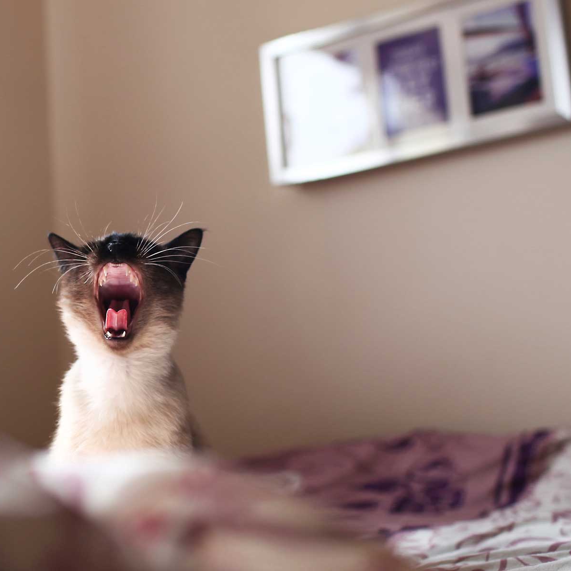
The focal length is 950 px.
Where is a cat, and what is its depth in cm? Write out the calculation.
Location: (124, 343)
Edge pixels: (119, 451), (127, 233)
Size in the image = √((127 - 119)² + (451 - 233)²) = 218 px
Real size ≈ 16.9 cm
Distance from the camera = focal length × real size / size in the image = 950 × 16.9 / 218 = 73.6 cm
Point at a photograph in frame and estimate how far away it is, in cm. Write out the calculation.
Location: (412, 82)
Edge pixels: (411, 130), (414, 32)
Size in the image = √((414 - 411)² + (130 - 32)²) = 98 px
Real size ≈ 14.1 cm
Distance from the camera = focal length × real size / size in the image = 950 × 14.1 / 98 = 136.7 cm
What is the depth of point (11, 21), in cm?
165.0
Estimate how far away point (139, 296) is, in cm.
72.9
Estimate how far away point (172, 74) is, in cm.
158.6
